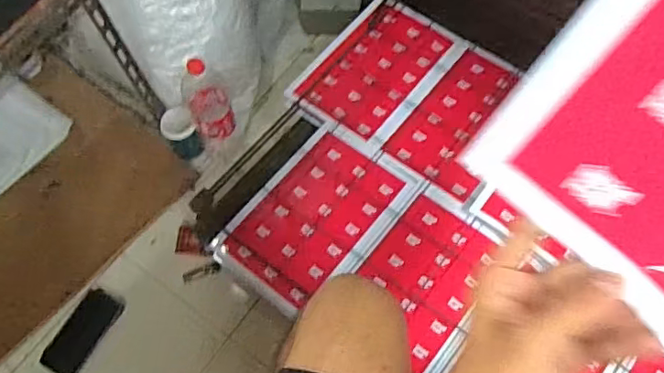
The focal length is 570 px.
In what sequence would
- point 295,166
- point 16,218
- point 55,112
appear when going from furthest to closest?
1. point 55,112
2. point 16,218
3. point 295,166

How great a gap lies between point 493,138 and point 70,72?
134.6 cm

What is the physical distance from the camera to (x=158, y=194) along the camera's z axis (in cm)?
126.3

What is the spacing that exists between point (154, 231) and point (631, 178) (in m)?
1.093

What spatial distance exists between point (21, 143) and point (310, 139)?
0.670 m

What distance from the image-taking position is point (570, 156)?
0.944 ft

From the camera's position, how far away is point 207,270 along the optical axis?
1.172 m

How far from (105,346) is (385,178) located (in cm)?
65.2

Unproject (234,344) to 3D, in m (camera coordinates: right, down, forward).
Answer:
(-0.198, 0.319, 1.142)

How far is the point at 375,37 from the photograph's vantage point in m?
1.230

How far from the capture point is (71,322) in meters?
1.147

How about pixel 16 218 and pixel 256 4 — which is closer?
pixel 16 218

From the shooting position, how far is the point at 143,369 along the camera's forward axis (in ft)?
3.645

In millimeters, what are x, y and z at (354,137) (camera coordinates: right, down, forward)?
(44, -95, 1117)

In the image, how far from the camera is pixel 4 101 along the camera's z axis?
129.1 cm

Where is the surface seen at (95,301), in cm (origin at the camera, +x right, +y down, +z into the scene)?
(-48.6, 23.7, 115.8)

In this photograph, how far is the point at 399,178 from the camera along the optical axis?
1.066 m

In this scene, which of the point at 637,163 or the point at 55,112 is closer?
the point at 637,163

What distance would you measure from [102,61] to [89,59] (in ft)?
0.209

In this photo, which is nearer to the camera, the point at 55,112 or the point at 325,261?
the point at 325,261

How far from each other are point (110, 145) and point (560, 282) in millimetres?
1213

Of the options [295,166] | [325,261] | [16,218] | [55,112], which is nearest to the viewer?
[325,261]

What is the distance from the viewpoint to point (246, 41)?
4.264 feet
